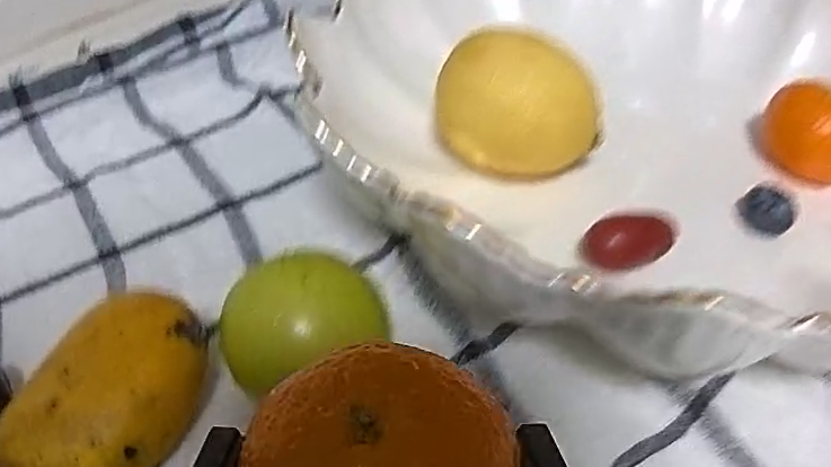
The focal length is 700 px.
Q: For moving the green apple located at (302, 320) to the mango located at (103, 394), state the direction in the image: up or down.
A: down
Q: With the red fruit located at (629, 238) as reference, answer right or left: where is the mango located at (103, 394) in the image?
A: left
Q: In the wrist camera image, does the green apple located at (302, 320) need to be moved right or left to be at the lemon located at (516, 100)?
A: right
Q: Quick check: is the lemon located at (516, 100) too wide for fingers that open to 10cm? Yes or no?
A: No
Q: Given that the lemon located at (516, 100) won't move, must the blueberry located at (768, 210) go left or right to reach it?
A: left
